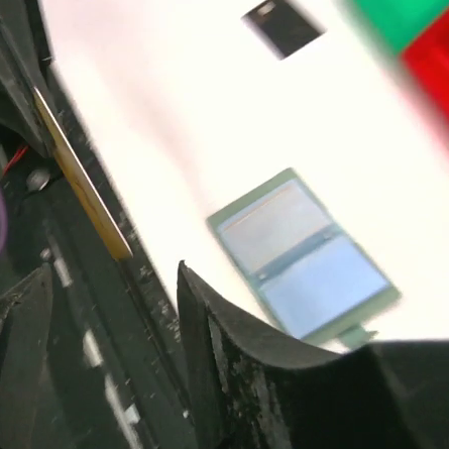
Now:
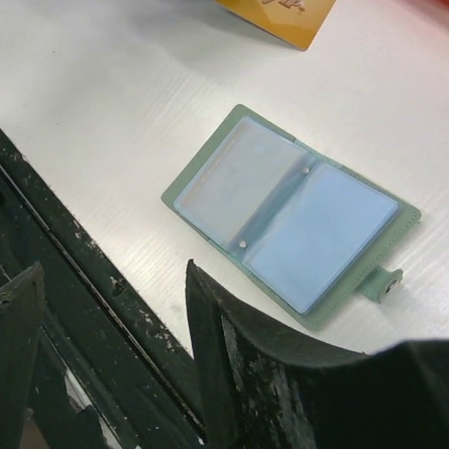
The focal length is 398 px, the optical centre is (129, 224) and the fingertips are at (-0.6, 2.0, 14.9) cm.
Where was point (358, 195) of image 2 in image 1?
[361, 268]
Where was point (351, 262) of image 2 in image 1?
[341, 315]
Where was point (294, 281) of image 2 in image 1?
[295, 316]
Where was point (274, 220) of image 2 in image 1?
[293, 266]
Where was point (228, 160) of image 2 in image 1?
[270, 208]
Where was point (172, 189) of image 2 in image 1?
[218, 215]
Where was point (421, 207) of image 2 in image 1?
[402, 290]
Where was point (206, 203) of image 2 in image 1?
[243, 236]
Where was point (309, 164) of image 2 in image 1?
[330, 233]
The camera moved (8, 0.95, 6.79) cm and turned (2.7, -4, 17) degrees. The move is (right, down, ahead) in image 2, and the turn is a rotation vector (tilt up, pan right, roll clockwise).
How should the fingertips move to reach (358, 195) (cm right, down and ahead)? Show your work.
Match in image 1: (361, 268)
Lens distortion: small
Without the rotation = (361, 268) rotated by (-2.7, 4, -17) degrees = (406, 212)
Disparity in x = 406 - 358 = 48 px
Pixels from centre = 406 - 129 = 277 px
Depth = (focal length * move right - pixels from centre * move ahead) / disparity = (398 * 8 - 277 * 6.79) / 48 = (3184 - 1880.83) / 48 = 1303.17 / 48 = 27.1 cm
Right of the camera ≈ 15.8 cm
Down from the camera ≈ -2.0 cm
From the fingertips = (right, down, depth) - fingertips = (15.8, -2.0, 27.1) - (-0.6, 2.0, 14.9) = (16.4, -4.0, 12.2) cm
Between the fingers? no
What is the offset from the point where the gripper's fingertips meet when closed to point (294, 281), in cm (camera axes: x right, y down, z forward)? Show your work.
Match in image 1: (295, 316)
Lens distortion: small
Without the rotation = (295, 316) rotated by (-2.7, 4, -17) degrees = (354, 280)
Disparity in x = 354 - 294 = 60 px
Pixels from centre = 354 - 129 = 225 px
Depth = (focal length * move right - pixels from centre * move ahead) / disparity = (398 * 8 - 225 * 6.79) / 60 = (3184 - 1527.75) / 60 = 1656.25 / 60 = 27.6 cm
Right of the camera = (x - centre x) * depth / focal length = (294 - 129) * 27.6 / 398 = 11.4 cm
Down from the camera = (y - centre y) * depth / focal length = (281 - 224) * 27.6 / 398 = 4.0 cm
From the fingertips = (right, down, depth) - fingertips = (11.4, 4.0, 27.6) - (-0.6, 2.0, 14.9) = (12.0, 2.0, 12.7) cm
Between the fingers? no
